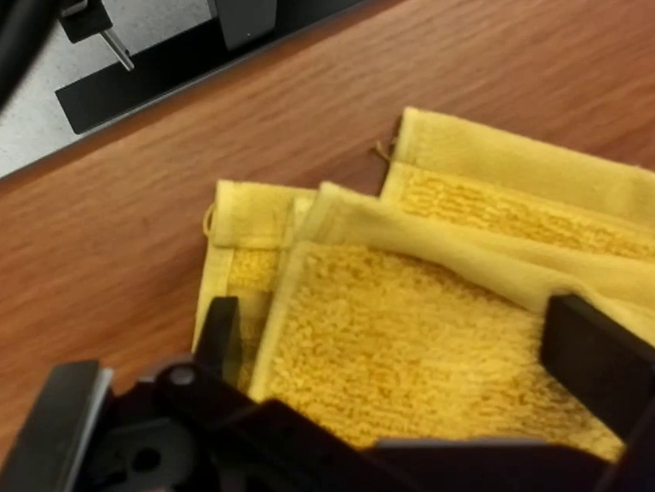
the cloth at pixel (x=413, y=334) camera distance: 6.3 in.
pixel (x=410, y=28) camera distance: 6.2 in.
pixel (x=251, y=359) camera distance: 6.2 in.
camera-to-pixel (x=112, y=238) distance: 6.0 in.
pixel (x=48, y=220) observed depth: 5.9 in.
